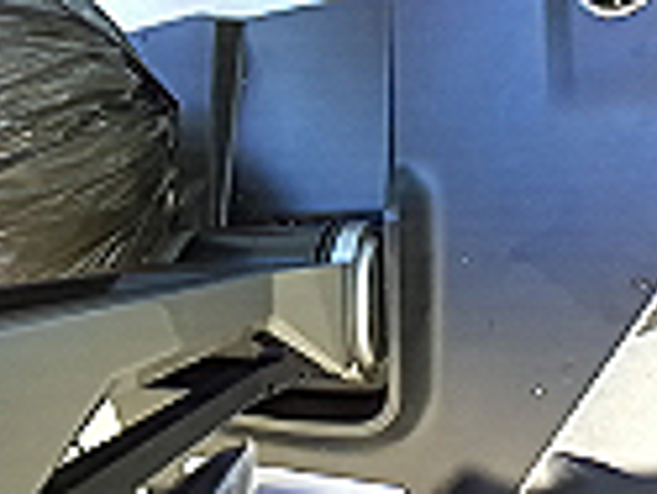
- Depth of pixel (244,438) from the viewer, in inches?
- ~16.8 inches.
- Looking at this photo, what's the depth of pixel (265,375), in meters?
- ~0.269 meters.
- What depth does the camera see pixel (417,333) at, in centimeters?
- ~38.9 centimeters.
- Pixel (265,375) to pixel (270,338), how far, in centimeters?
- ~2.1 centimeters.
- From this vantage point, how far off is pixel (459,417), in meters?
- ~0.378 meters.
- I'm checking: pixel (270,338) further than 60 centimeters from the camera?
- No.
